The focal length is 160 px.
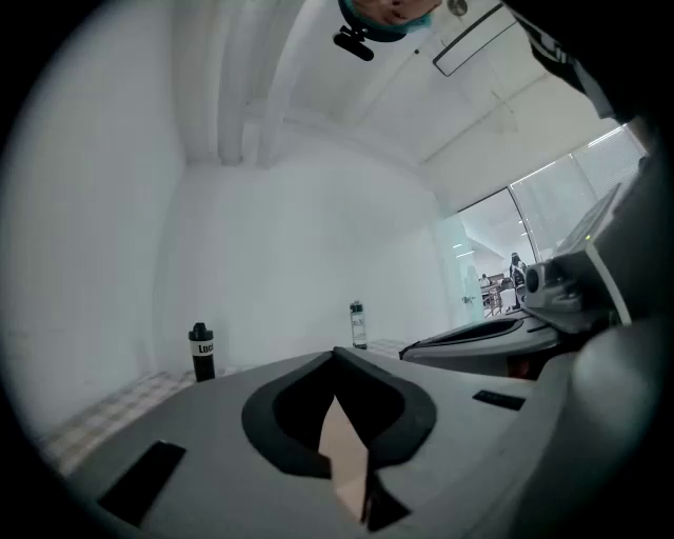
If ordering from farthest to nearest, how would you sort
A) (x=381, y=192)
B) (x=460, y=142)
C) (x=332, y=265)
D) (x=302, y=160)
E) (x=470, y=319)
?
1. (x=460, y=142)
2. (x=470, y=319)
3. (x=381, y=192)
4. (x=302, y=160)
5. (x=332, y=265)

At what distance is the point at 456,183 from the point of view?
211.6 centimetres

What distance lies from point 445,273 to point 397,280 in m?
0.850

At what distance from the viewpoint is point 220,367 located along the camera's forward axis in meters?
0.514

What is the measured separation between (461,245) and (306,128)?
251.2 centimetres

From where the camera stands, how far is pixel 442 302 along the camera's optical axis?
4.561 ft

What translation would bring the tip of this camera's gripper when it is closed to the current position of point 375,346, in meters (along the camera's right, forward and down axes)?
(0.199, 0.701, 0.381)

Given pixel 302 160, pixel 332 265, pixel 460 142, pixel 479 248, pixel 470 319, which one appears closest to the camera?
pixel 332 265

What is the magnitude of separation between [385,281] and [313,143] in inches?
50.74

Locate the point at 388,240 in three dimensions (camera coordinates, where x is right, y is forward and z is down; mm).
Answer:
(397, 1210, -221)

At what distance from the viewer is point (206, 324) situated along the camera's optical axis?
556 mm

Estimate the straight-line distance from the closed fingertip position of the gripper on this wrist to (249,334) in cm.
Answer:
70.7

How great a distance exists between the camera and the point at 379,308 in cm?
100.2

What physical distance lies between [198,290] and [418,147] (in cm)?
351.6

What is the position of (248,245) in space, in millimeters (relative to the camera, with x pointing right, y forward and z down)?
(-448, 726, -113)

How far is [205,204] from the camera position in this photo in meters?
0.661

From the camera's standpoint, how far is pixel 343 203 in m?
1.095

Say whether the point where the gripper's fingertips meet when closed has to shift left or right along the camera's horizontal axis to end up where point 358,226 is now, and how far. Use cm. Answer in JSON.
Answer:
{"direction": "right", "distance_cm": 13.9}

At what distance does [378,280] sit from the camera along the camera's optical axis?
1056mm

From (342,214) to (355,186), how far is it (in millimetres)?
345

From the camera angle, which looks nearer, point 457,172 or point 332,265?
point 332,265

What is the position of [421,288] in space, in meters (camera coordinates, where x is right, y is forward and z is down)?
(0.722, 1.266, 0.177)

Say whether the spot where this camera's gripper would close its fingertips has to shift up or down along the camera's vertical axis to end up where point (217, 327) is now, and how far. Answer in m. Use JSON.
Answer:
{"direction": "down", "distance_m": 0.208}

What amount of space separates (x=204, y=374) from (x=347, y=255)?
907mm

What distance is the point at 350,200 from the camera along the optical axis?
113.4cm

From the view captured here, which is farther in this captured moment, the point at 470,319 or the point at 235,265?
the point at 470,319

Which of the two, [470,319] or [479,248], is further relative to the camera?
[479,248]
